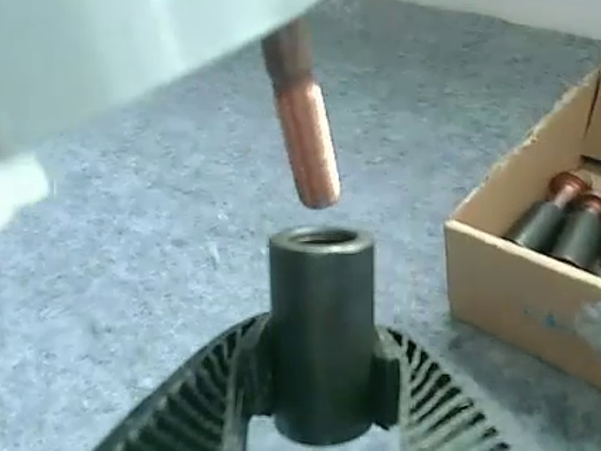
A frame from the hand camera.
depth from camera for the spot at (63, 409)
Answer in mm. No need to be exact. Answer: roughly 272mm
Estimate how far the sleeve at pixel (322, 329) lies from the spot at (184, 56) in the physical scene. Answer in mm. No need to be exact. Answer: roughly 49mm
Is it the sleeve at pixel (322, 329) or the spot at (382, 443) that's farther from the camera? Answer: the spot at (382, 443)
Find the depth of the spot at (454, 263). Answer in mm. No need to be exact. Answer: roughly 249mm
